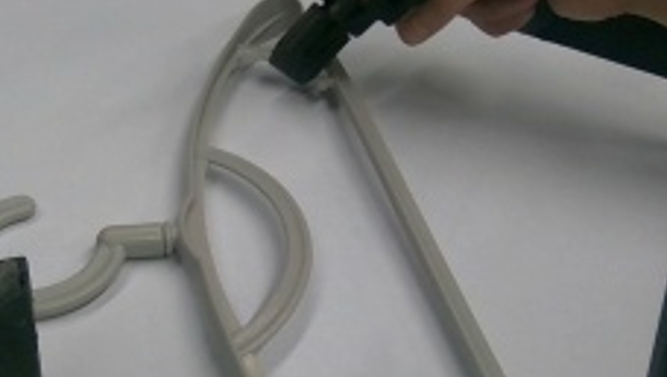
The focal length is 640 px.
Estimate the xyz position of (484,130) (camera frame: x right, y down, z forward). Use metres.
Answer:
(0.087, -0.033, 0.380)

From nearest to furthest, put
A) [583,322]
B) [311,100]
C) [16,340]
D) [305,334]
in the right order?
1. [16,340]
2. [305,334]
3. [583,322]
4. [311,100]

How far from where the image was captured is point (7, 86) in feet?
1.075

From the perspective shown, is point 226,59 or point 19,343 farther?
point 226,59

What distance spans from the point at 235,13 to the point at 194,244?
0.245 m

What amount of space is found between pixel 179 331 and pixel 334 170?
12.9cm

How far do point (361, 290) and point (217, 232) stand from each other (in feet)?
0.216

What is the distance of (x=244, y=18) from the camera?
17.57 inches

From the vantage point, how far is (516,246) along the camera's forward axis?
0.299 meters

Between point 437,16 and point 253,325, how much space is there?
181 mm

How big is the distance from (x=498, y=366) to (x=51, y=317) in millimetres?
164

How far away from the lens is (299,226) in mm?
275

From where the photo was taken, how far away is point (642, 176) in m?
0.367

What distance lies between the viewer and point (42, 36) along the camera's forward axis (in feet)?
1.230

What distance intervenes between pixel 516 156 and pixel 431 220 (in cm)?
8.7

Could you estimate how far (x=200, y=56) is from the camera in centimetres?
39.2

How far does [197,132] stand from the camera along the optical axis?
1.050 ft

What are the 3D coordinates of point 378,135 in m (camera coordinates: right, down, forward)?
(0.024, -0.028, 0.347)

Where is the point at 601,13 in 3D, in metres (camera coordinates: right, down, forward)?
(0.131, -0.086, 0.330)

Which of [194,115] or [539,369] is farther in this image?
[194,115]

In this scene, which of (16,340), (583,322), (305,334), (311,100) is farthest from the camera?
(311,100)

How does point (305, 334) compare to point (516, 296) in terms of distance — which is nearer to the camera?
point (305, 334)

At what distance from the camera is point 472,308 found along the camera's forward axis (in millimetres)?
262
